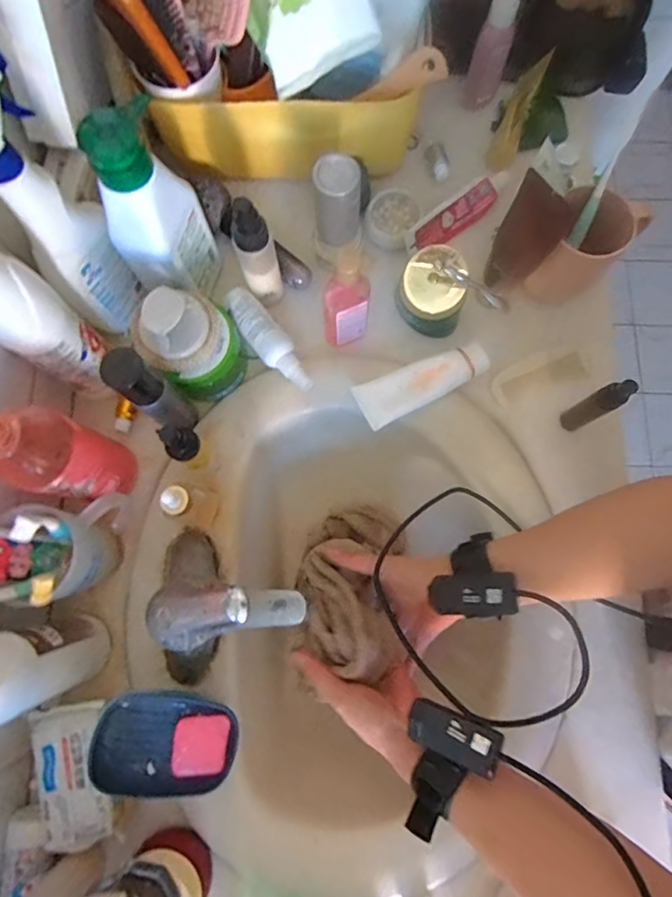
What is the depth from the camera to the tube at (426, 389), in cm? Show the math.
Opposite edges: (360, 411), (484, 350)
Physical span parallel to the image plane ≈ 14.7 cm
Apparent span = √((484 − 360)² + (411 − 350)²) = 138 px
Focal length ≈ 510 px
Distance = focal length × physical span / apparent span = 510 × 14.7 / 138 = 54.3 cm
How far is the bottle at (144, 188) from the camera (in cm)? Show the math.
Opposite edges: (130, 100), (208, 294)
Physical span parallel to the image plane ≈ 18.9 cm
Apparent span = √((208 − 130)² + (294 − 100)²) = 209 px
Distance = focal length × physical span / apparent span = 510 × 18.9 / 209 = 46.1 cm
